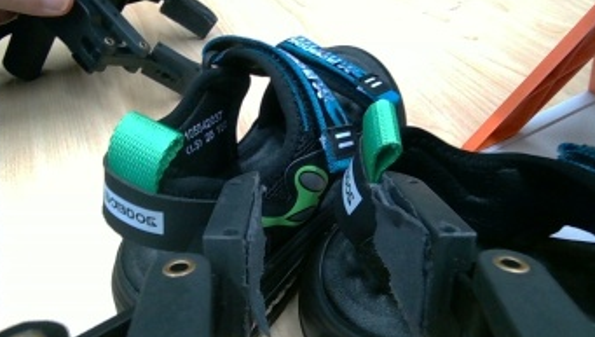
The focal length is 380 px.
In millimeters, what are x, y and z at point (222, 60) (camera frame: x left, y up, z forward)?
(31, 44, 156)

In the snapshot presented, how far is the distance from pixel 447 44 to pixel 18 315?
0.323m

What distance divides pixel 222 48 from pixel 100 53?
98mm

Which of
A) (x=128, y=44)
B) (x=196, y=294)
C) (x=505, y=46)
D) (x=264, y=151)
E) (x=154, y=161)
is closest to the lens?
(x=196, y=294)

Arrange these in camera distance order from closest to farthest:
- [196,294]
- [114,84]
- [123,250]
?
[196,294], [123,250], [114,84]

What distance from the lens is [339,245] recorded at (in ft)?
0.499

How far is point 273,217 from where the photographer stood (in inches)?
5.50

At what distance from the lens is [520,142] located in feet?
0.716

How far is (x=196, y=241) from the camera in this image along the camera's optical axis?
10.4 centimetres

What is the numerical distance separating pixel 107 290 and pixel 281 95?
12.1cm

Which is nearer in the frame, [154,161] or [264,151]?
[154,161]

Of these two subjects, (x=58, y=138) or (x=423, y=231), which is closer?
(x=423, y=231)

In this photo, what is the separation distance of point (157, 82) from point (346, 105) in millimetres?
165

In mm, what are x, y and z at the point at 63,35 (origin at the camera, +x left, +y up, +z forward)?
(139, 79, 222)

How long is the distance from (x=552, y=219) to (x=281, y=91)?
0.096m

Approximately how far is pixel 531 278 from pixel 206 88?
0.437ft

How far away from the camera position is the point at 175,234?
0.112 m

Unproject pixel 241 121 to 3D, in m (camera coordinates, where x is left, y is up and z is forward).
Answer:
(0.036, 0.030, 0.245)

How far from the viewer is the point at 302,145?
0.139 m

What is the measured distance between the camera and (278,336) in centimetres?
15.9

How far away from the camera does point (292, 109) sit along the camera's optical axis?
0.461 feet

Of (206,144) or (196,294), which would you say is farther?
(206,144)

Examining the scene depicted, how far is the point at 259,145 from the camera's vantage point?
7.82 inches
